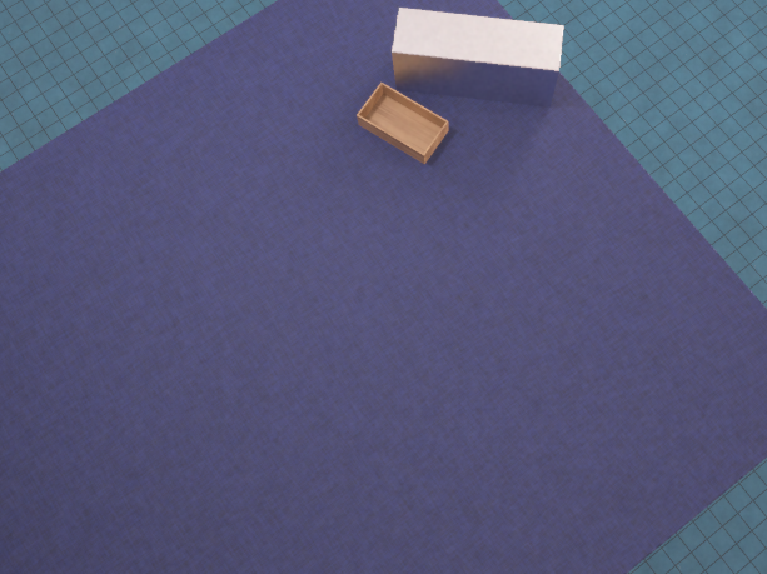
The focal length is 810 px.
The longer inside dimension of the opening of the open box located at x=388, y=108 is 0.082 meters.
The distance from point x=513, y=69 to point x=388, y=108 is 0.148 meters.
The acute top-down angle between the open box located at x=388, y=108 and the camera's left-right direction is 34°.
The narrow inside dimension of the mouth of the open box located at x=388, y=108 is 0.043 meters.
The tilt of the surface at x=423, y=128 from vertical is 90°.
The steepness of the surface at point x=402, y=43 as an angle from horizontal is 0°.
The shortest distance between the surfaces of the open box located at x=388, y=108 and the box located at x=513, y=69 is 0.010 meters.
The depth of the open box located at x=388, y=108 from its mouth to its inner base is 0.021 meters.
